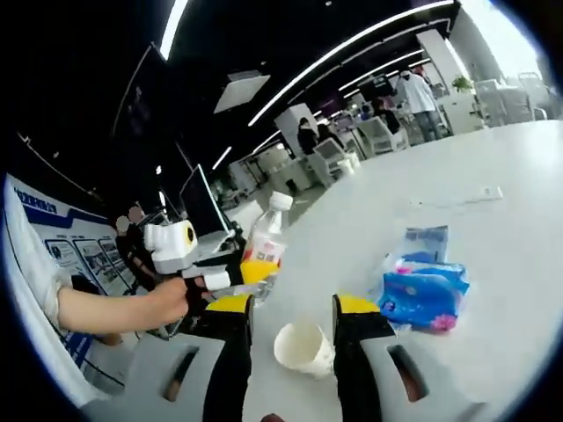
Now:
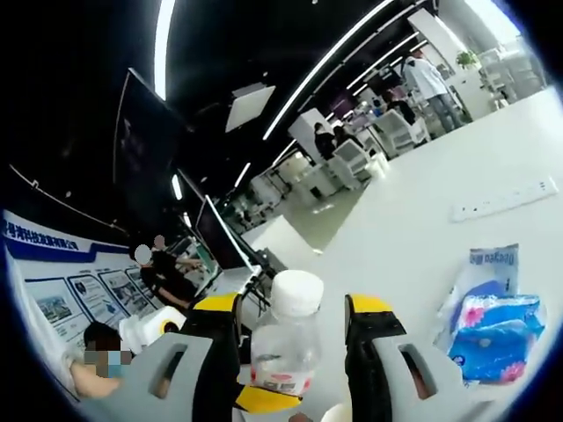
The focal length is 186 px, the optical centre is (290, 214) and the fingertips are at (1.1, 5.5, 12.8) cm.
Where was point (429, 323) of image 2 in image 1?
[366, 278]
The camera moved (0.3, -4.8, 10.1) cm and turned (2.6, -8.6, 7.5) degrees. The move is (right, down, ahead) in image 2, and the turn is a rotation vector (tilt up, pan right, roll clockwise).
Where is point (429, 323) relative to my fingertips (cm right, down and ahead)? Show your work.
Match in image 1: (366, 278)
Lens distortion: too large to triangulate
Depth by eye ≈ 18.1 cm
Right of the camera ≈ 20.6 cm
Down from the camera ≈ 16.1 cm
Offset = (right, down, depth) − fingertips = (20.6, 16.1, 18.1) − (1.1, 5.5, 12.8) = (19.5, 10.6, 5.3) cm
Between the fingers? no
